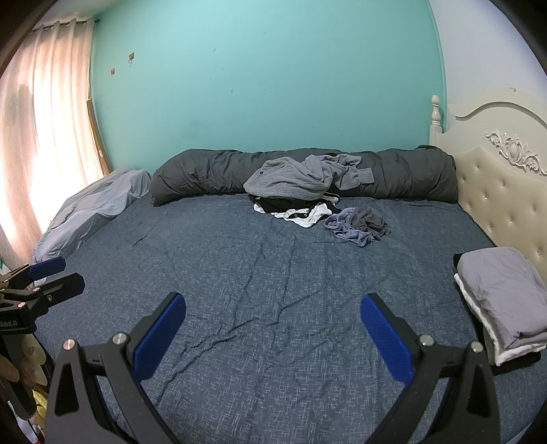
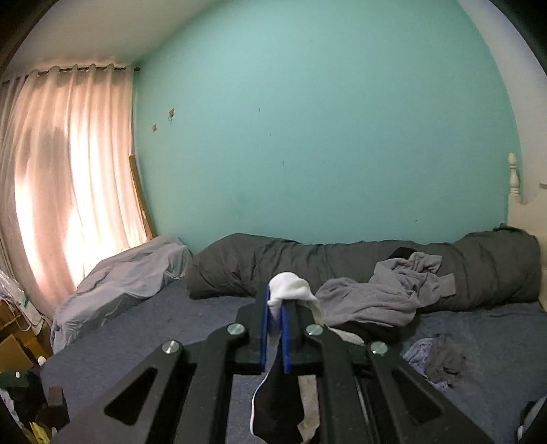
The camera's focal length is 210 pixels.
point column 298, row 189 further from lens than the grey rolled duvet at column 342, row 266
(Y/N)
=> Y
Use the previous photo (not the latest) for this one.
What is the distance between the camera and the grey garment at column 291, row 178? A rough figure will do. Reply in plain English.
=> 879 millimetres, roughly.
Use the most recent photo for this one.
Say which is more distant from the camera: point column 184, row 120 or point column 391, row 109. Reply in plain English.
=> Point column 184, row 120 is farther.
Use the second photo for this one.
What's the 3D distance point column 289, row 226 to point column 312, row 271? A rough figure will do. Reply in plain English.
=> Around 372 millimetres, point to point.
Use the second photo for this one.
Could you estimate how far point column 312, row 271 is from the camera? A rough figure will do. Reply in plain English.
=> It's about 851 millimetres away.
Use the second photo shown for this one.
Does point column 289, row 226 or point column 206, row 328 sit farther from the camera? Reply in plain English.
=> Point column 289, row 226 is further away.
